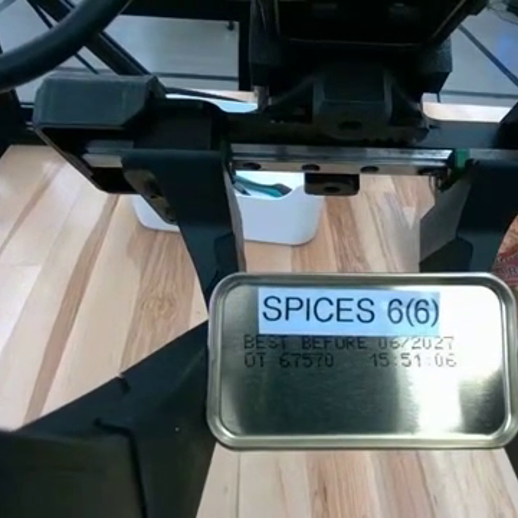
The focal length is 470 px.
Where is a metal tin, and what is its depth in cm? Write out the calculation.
Position in the image: (363, 360)
Endpoints: (210, 361), (517, 361)
Span in the image = 517 − 210 = 307 px
True span ≈ 5.7 cm
Depth = focal length × true span ÷ span in the image = 470 × 5.7 ÷ 307 = 8.7 cm
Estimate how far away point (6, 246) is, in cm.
42.2
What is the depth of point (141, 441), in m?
0.061
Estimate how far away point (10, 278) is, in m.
0.395
